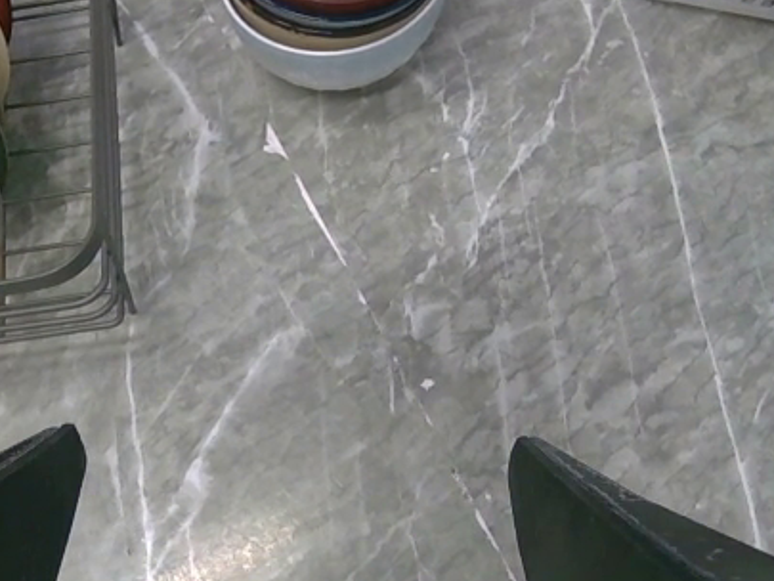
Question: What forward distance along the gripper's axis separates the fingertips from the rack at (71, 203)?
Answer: 248 mm

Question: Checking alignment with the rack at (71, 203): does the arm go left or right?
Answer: left

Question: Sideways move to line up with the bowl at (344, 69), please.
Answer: right 14 mm

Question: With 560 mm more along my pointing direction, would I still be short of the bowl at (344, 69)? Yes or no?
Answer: no

